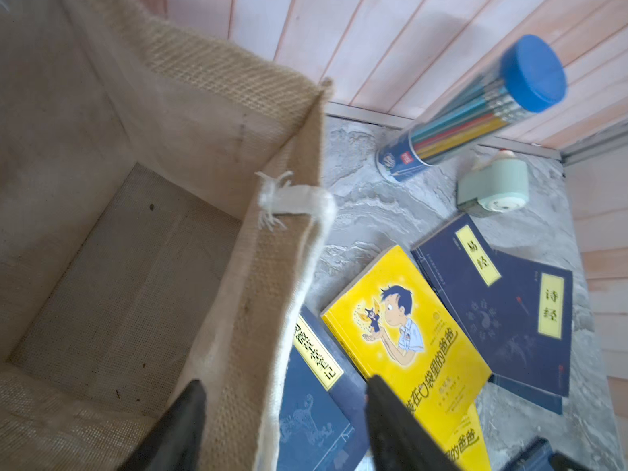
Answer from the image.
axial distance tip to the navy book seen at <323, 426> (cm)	11.9
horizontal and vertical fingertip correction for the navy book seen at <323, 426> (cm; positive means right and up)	4.3, -23.1
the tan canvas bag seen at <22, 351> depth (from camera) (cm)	24.5
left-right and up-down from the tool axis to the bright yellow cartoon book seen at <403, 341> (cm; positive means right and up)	15.5, -18.9
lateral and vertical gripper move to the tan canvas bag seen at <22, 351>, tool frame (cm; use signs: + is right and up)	-23.9, -11.1
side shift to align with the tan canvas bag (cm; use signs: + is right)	-23.9
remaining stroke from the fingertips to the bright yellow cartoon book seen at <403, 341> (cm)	19.6
